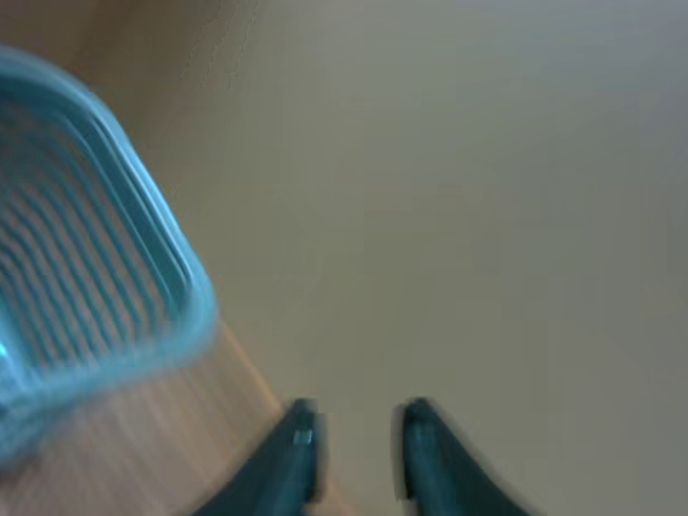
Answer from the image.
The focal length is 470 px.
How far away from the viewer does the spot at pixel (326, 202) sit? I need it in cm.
65.1 cm.
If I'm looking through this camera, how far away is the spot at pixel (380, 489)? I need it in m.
0.694 m.
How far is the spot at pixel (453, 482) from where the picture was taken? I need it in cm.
6.0 cm.
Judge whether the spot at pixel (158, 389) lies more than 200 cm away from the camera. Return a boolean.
False
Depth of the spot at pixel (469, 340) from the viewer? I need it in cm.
58.7 cm.
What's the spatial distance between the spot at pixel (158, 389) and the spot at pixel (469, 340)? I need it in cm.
41.5 cm.
